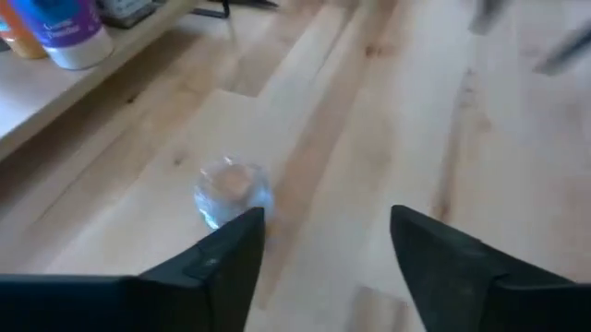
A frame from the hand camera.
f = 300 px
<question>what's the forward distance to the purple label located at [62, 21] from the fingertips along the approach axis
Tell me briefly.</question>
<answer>About 14 cm.</answer>
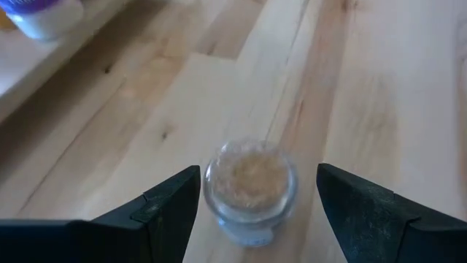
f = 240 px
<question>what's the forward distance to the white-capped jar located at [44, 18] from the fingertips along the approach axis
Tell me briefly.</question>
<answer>About 8 cm.</answer>
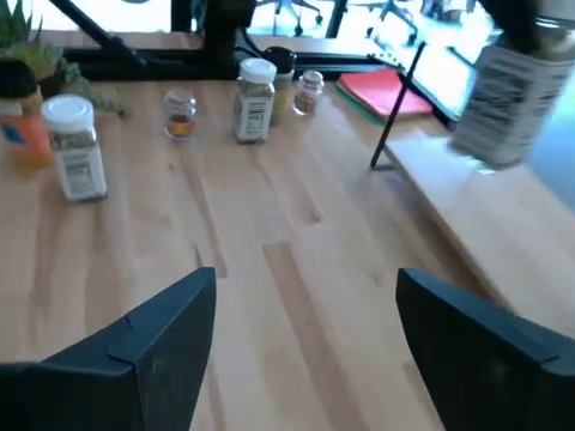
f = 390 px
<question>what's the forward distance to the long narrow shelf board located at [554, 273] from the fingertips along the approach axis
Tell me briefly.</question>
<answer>About 27 cm.</answer>
